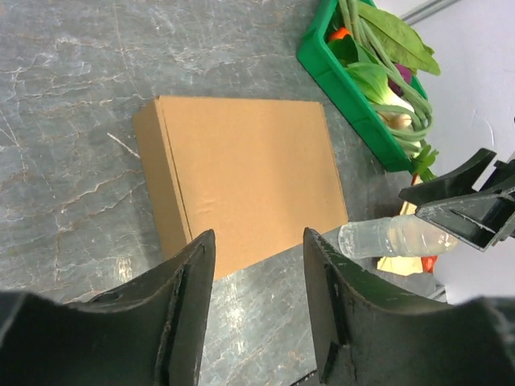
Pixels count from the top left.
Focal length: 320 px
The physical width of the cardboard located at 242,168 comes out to 17.8 centimeters.
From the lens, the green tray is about 51.4 centimeters away.
